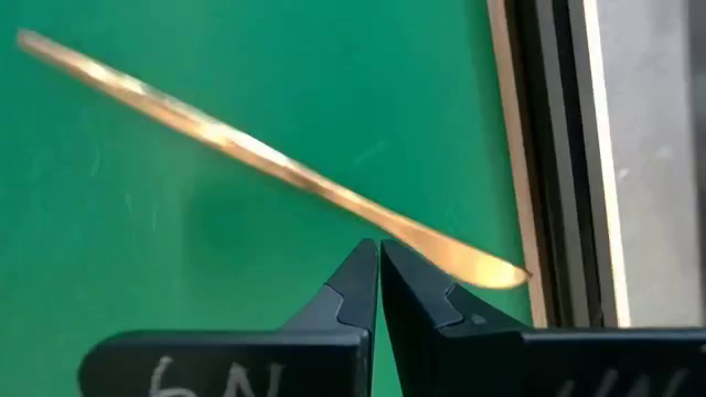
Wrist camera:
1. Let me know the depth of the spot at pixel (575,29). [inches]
5.6 in
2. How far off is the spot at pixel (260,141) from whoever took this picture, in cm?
14.2 cm
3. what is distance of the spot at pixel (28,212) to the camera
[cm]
13.4 cm
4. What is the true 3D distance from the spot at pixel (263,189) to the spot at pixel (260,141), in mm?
19 mm
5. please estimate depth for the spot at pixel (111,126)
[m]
0.135 m
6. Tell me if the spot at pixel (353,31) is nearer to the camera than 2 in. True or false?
False
